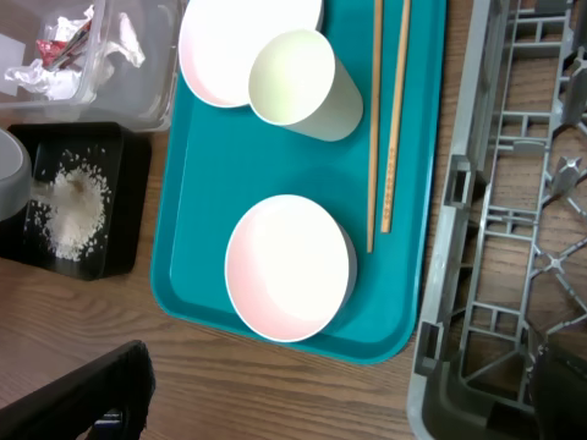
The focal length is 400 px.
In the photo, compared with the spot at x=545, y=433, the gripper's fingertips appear higher.
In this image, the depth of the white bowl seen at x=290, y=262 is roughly 36.6 centimeters.
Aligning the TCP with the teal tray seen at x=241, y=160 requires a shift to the left.
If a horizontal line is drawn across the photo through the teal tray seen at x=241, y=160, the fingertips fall below it.
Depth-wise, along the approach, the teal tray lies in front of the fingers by 33.3 centimeters.
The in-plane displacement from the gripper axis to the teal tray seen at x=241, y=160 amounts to 10.6 centimeters left and 4.7 centimeters down.
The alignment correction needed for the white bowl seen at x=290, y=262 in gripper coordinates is 4.7 centimeters left and 11.8 centimeters down.
